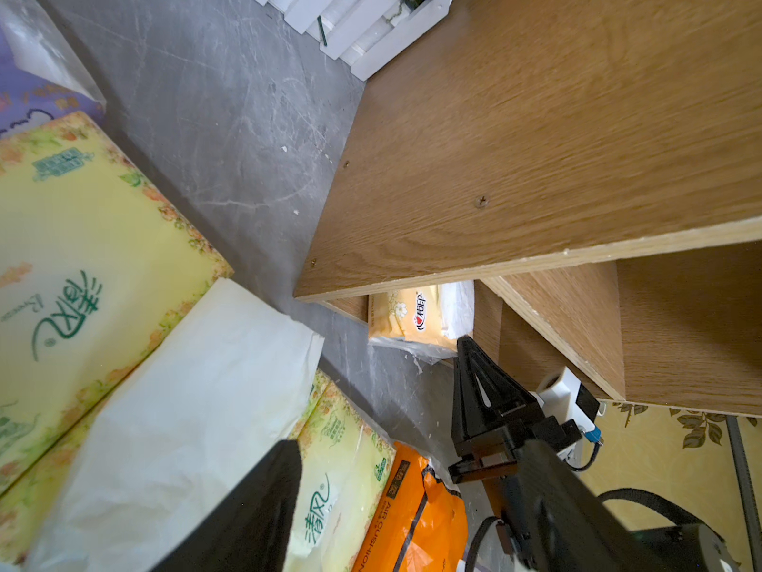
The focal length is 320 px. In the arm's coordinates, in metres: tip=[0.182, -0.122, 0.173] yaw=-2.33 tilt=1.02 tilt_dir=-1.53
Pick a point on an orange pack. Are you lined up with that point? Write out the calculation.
Orange pack: at (417, 531)
Where the gripper would land if lowered vertically: (253, 411)
Offset right in the picture ≈ 0.121 m
Offset up in the picture ≈ -0.093 m
Picture right, in the arm's axes = (cos(yaw), sin(yaw)) = (cos(-2.33), sin(-2.33)) = (-0.688, -0.725)
Picture up, in the arm's axes = (-sin(yaw), cos(yaw)) = (0.725, -0.688)
Move = offset right × picture right + offset up × picture up = 0.121 × (-0.688, -0.725) + (-0.093) × (0.725, -0.688) = (-0.151, -0.024) m
Target = tip + move = (0.182, -0.122) + (-0.151, -0.024) = (0.031, -0.146) m
Distance to move = √((-0.151)² + (-0.024)²) = 0.153 m
Lined up (within 0.02 m)? 0.153 ≥ 0.02, so no
